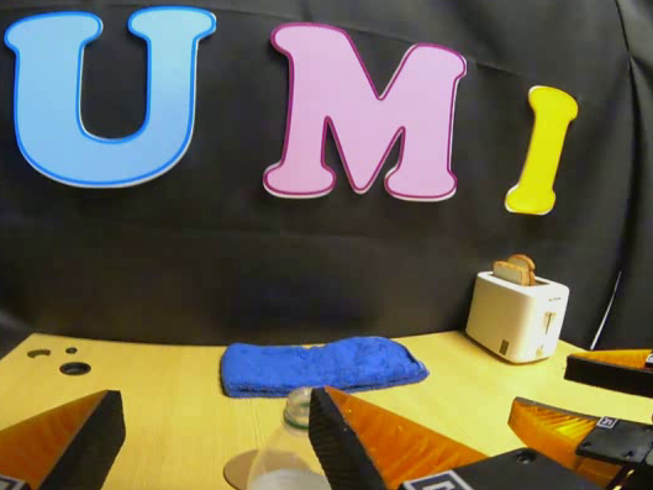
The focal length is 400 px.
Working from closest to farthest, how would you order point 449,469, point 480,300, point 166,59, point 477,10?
point 449,469 < point 166,59 < point 477,10 < point 480,300

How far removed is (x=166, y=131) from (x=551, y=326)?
0.805 meters

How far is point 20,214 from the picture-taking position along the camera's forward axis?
0.482m

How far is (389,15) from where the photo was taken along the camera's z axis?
23.09 inches

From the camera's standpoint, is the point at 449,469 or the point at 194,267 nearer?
the point at 449,469

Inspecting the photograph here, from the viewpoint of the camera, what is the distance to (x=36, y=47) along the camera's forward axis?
1.297 ft

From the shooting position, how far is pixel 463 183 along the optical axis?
733 mm

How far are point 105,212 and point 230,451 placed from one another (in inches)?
16.77

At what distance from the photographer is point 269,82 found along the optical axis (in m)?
0.547

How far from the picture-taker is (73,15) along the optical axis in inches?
15.79

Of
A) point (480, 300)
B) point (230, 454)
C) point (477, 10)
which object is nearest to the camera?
point (230, 454)

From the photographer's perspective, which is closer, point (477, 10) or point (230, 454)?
point (230, 454)

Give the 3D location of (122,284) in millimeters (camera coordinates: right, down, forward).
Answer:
(-330, 79, 595)

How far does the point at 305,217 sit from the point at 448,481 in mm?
578

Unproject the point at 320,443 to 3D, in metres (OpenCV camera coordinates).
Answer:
(0.002, 0.087, 0.138)

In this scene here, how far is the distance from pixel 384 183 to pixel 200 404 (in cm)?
49.2

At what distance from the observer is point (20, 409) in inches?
15.40

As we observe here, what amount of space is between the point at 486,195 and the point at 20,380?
926mm

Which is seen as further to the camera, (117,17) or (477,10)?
(477,10)

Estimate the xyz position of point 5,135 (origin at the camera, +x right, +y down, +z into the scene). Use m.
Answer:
(-0.465, -0.183, 0.428)

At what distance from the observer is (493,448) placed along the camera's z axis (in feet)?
1.477

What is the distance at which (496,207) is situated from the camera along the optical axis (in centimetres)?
78.8

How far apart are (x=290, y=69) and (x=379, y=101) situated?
6.16 inches
